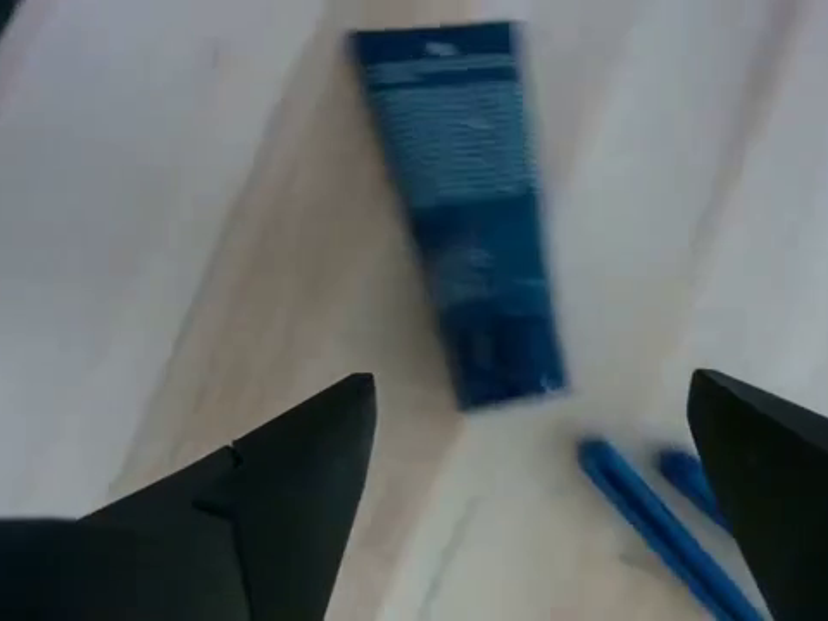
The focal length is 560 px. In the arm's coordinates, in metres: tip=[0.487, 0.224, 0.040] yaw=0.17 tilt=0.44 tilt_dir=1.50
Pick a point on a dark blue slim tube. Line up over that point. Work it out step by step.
Dark blue slim tube: at (459, 206)
Spot straight below the gripper: (521, 392)
Error right in the image ≈ -0.016 m
Error up in the image ≈ 0.044 m
Image right, in the arm's axes = (cos(yaw), sin(yaw)) = (cos(0.17), sin(0.17)) = (0.986, 0.169)
Image up, in the arm's axes = (-sin(yaw), cos(yaw)) = (-0.169, 0.986)
Move = error right · image right + error up · image up = -0.016 · (0.986, 0.169) + 0.044 · (-0.169, 0.986) = (-0.023, 0.041) m
New position = tip + move = (0.487, 0.224) + (-0.023, 0.041) = (0.464, 0.265) m
Distance to move = √((-0.023)² + 0.041²) = 0.047 m
Lined up to begin with (within 0.02 m)? 0.047 ≥ 0.02, so no
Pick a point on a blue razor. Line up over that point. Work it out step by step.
Blue razor: at (644, 492)
Spot straight below the gripper: (521, 392)
Error right in the image ≈ 0.035 m
Error up in the image ≈ -0.028 m
Image right, in the arm's axes = (cos(yaw), sin(yaw)) = (cos(0.17), sin(0.17)) = (0.986, 0.169)
Image up, in the arm's axes = (-sin(yaw), cos(yaw)) = (-0.169, 0.986)
Move = error right · image right + error up · image up = 0.035 · (0.986, 0.169) + (-0.028) · (-0.169, 0.986) = (0.039, -0.022) m
New position = tip + move = (0.487, 0.224) + (0.039, -0.022) = (0.526, 0.202) m
Distance to move = √(0.039² + (-0.022)²) = 0.045 m
Lined up to begin with (within 0.02 m)? 0.045 ≥ 0.02, so no
